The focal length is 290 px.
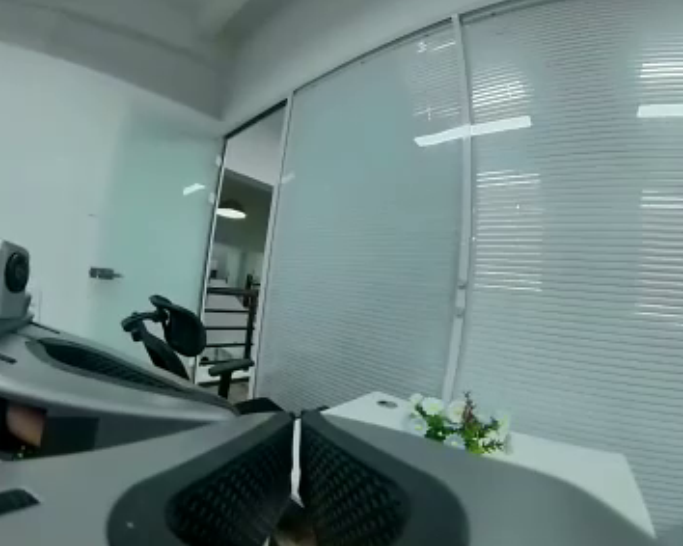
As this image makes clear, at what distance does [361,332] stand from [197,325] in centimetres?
67.5

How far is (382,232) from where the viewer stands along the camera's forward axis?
1.216 m

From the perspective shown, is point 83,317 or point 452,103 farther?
point 83,317

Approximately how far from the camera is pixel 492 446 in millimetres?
433

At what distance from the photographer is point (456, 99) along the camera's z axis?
3.467 ft

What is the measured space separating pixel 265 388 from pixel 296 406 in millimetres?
265

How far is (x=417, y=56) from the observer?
1.175 metres

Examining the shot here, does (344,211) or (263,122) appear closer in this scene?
(344,211)

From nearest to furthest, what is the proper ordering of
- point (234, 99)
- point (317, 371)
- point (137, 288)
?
point (317, 371), point (137, 288), point (234, 99)

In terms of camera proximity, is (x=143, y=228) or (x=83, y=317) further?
(x=143, y=228)

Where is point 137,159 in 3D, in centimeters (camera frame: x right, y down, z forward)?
(-152.0, -87.9, 180.9)

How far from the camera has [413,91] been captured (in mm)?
1178

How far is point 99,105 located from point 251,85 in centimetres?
120.3

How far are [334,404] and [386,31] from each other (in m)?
1.871

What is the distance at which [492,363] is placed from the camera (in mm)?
902

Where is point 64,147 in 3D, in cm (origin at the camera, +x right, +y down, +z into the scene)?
(-189.7, -89.8, 140.8)

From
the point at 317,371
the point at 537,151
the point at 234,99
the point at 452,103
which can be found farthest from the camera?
the point at 234,99

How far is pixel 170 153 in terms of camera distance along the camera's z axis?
6.543 feet

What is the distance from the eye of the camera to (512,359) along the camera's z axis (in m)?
0.866

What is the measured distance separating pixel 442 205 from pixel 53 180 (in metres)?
2.372

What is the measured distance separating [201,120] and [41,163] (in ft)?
4.325

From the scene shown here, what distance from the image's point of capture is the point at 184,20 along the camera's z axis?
1921mm

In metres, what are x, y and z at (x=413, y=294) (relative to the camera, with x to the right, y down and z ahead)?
(0.274, 0.080, 1.100)
